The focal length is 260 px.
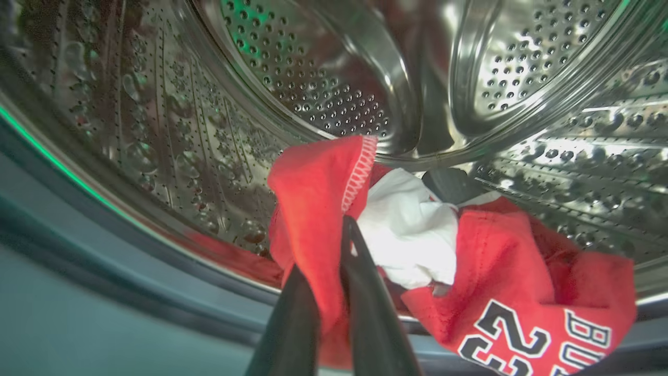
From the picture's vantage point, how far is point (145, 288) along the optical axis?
148 millimetres

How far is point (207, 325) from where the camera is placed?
6.30 inches

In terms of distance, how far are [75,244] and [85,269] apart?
0.045 ft

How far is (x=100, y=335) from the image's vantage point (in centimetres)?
12.0

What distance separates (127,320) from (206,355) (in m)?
0.048

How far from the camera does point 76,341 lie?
0.110 meters

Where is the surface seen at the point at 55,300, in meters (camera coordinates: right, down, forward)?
(-0.129, 0.045, 0.109)

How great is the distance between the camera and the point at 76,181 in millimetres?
133

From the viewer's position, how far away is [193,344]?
0.486 feet

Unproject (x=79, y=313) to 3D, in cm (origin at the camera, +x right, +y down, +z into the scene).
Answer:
(-12.3, 5.3, 11.6)

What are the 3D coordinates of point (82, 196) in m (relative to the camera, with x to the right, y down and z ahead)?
(-0.140, -0.004, 0.134)

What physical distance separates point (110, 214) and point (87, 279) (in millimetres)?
40

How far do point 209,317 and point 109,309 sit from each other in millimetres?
54

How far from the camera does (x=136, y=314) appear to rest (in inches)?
5.41

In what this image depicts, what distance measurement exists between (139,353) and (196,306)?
39 millimetres

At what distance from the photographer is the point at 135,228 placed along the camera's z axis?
6.18 inches

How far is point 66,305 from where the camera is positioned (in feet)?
0.369
